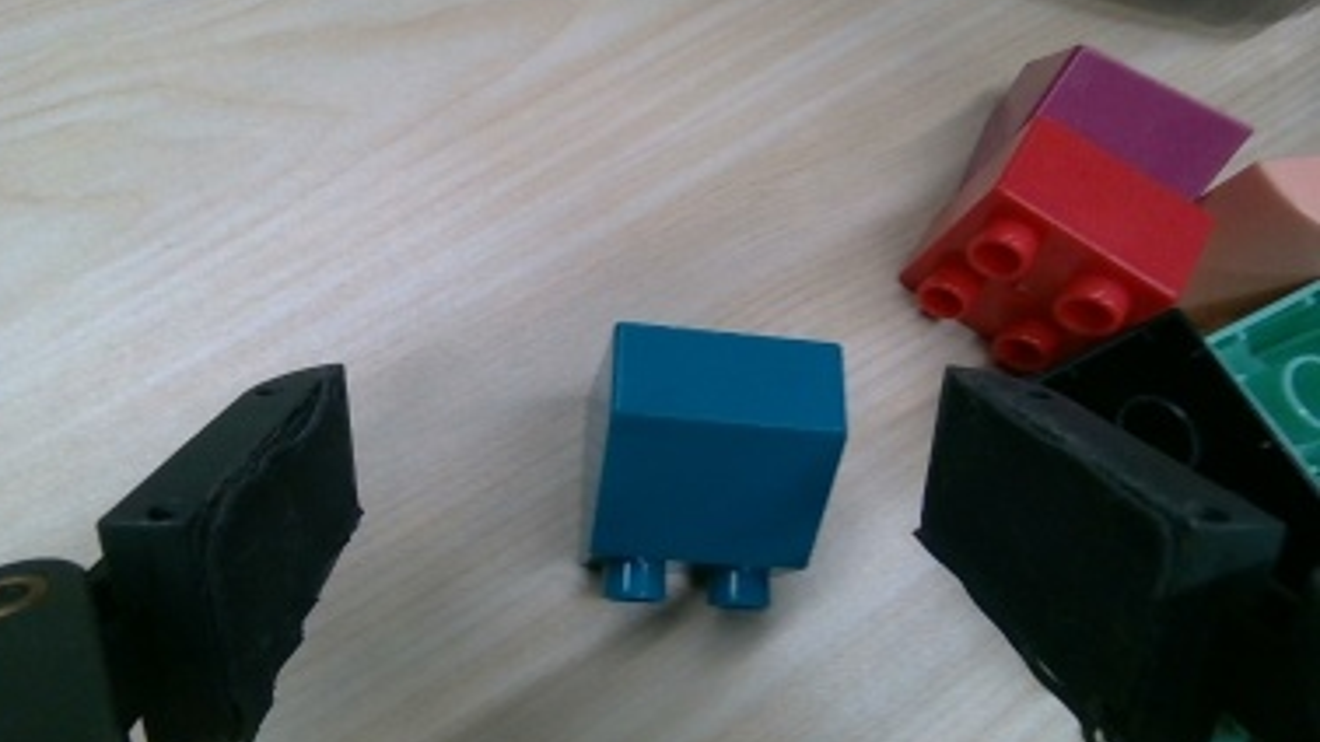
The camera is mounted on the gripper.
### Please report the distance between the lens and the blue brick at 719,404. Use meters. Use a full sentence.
Seen from the camera, the blue brick at 719,404 lies at a depth of 0.101 m.

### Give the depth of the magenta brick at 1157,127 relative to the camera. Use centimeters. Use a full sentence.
From where the picture was taken, the magenta brick at 1157,127 is about 12.8 cm away.

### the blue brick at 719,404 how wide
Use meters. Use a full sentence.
From the image, the width of the blue brick at 719,404 is estimated at 0.033 m.

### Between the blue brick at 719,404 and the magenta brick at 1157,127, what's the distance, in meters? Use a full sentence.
The real-world distance between the blue brick at 719,404 and the magenta brick at 1157,127 is approximately 0.096 m.

